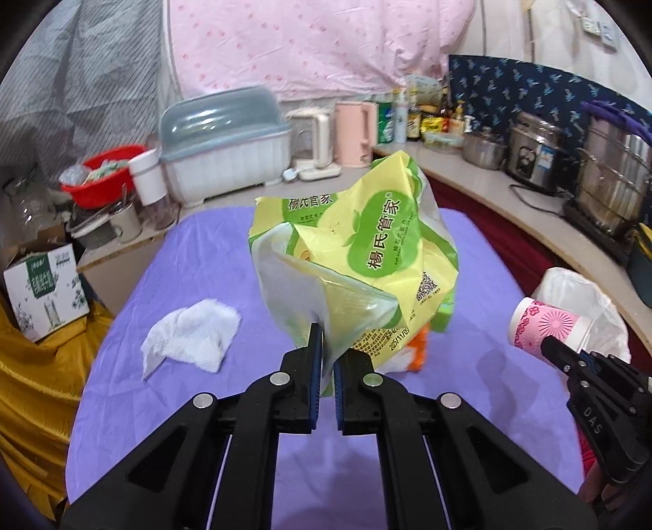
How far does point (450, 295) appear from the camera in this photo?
0.291 m

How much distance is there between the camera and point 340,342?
97 millimetres

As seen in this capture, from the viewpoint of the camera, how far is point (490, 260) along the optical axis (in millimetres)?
407

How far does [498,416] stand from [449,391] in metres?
0.075

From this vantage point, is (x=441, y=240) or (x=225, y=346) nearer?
(x=441, y=240)

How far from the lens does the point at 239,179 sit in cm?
66.8

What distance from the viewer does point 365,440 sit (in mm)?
196

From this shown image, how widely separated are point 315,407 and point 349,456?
0.598 ft

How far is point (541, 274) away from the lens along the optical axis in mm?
468

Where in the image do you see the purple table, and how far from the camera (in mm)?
[156,410], 201 mm

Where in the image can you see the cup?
[546,326]

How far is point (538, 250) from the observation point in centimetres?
45.2

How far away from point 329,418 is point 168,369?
7.89 inches

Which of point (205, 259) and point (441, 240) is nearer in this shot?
point (441, 240)

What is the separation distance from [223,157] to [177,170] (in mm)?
132

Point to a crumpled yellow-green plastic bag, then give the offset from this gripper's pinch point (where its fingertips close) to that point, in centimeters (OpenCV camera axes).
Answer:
(367, 249), offset (2.1, -4.3, 0.0)

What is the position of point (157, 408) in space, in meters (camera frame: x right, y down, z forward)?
(-0.194, 0.165, 0.203)

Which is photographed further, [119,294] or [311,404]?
[119,294]

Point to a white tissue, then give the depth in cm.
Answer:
[192,334], 27.6 cm

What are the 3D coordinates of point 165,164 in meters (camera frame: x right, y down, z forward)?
(-0.433, -0.269, 0.532)

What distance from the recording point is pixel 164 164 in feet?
1.742
